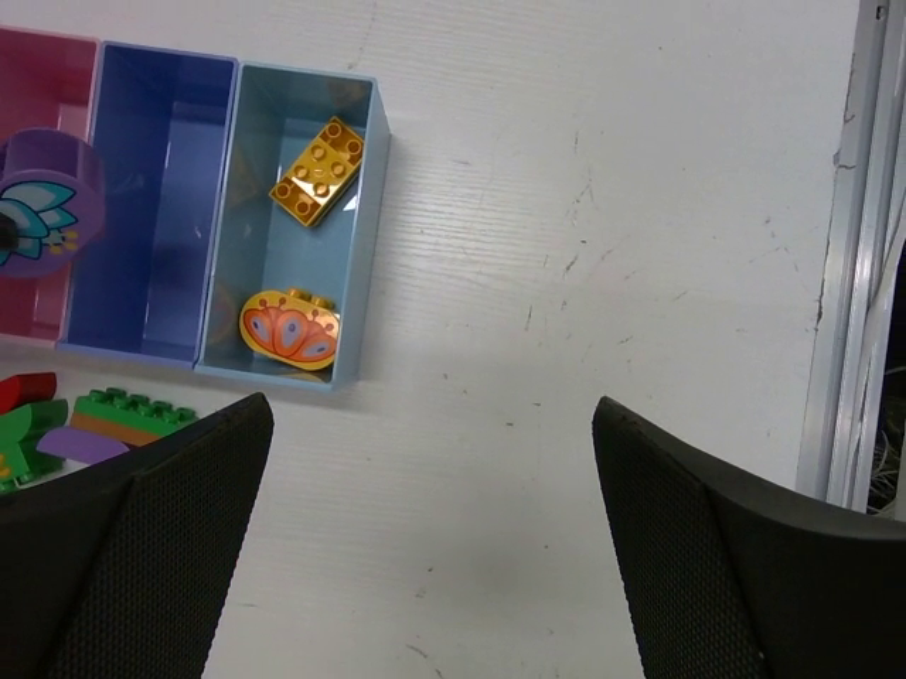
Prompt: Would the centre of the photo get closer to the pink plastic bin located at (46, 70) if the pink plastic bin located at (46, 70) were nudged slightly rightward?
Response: yes

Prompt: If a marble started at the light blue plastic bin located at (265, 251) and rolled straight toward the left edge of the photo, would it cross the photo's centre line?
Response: no

